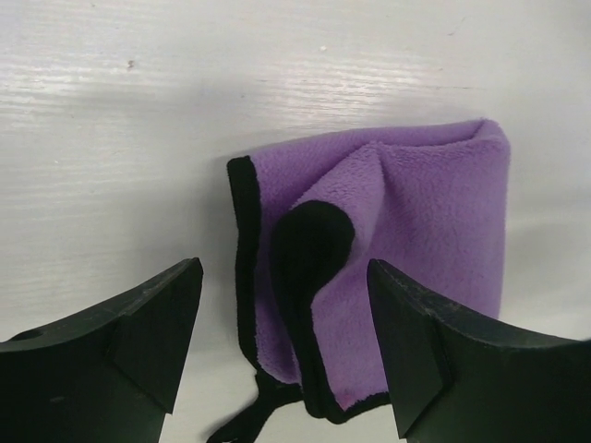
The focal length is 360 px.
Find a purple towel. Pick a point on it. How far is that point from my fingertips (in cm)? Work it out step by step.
Where the fingertips would meet: at (283, 266), depth ≈ 14.9 cm
Purple towel: at (411, 197), depth ≈ 16.3 cm
Forward = object depth - fingertip depth = 16.3 - 14.9 = 1.4 cm
Right of the fingertips ≈ 5.7 cm
Down from the fingertips ≈ -2.9 cm
Straight-line distance = sqrt(forward^2 + right^2 + down^2) = sqrt(1.4^2 + 5.7^2 + (-2.9)^2) = 6.5 cm
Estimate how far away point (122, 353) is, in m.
0.08
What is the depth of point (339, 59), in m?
0.16
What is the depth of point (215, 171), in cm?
16.0
